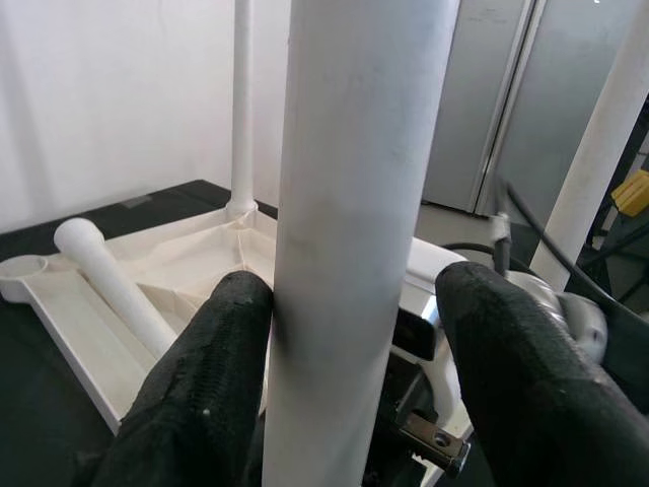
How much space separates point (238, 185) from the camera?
2.087 feet

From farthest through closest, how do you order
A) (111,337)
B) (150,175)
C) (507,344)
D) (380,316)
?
(150,175) → (111,337) → (380,316) → (507,344)

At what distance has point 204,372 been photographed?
0.064 m

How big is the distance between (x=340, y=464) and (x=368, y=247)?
59 millimetres

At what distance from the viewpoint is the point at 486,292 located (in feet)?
0.256

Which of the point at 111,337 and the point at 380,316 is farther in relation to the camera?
the point at 111,337

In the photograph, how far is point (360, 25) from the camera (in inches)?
2.75

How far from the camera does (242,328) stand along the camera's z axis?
0.258 ft

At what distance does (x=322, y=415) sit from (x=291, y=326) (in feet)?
0.077

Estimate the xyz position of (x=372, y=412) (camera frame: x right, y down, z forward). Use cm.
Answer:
(1.3, 4.3, 10.7)

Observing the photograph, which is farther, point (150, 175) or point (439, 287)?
point (150, 175)

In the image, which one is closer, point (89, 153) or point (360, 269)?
point (360, 269)

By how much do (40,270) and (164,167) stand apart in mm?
328

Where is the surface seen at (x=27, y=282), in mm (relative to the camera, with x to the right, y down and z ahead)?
(-321, 39, 447)

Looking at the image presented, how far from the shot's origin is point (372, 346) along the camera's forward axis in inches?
3.71

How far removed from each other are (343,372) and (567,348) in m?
0.047

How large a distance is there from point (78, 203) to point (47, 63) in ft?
0.660

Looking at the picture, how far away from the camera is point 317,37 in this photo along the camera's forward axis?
73mm

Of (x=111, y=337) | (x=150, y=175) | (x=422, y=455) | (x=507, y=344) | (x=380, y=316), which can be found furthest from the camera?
(x=150, y=175)

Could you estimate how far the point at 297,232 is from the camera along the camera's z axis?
8.5cm

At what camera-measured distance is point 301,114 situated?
7.8 centimetres

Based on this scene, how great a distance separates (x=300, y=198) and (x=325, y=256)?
13 millimetres

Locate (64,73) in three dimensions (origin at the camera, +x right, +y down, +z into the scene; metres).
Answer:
(-0.351, -0.236, 0.555)
